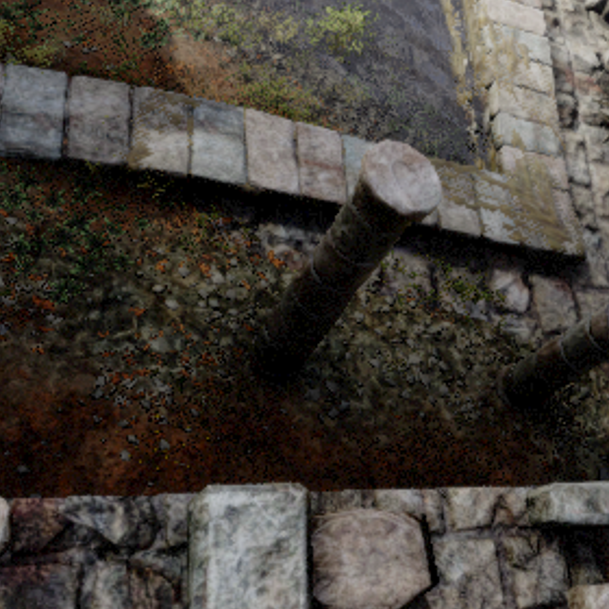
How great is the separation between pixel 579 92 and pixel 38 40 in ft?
29.1

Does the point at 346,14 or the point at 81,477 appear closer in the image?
the point at 81,477

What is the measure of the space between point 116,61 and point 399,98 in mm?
4267

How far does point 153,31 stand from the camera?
1048 centimetres

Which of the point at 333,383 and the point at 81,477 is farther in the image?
the point at 333,383

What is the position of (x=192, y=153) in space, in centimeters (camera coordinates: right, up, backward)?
(-129, 178, -914)

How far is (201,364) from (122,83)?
3733 millimetres

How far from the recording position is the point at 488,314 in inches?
388

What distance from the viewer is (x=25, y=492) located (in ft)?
22.3

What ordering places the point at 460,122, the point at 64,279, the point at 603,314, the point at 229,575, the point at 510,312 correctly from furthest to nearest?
the point at 460,122, the point at 510,312, the point at 64,279, the point at 603,314, the point at 229,575

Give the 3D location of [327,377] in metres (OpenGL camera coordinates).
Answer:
(0.31, -0.92, -8.46)

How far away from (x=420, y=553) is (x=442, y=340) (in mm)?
6317

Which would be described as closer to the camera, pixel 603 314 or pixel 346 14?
pixel 603 314

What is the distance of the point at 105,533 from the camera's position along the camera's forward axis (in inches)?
118

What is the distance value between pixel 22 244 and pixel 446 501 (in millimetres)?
6122

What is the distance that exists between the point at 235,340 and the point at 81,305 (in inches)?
65.5

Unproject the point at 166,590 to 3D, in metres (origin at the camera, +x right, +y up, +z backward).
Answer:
(-0.57, -1.23, -2.95)

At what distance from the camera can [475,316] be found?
9758mm

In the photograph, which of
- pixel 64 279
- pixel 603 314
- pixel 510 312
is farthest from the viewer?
pixel 510 312

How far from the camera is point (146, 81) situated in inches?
392

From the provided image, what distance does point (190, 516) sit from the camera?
3.05 m

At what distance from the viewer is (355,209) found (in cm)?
541

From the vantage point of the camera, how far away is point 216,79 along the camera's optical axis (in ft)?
34.2
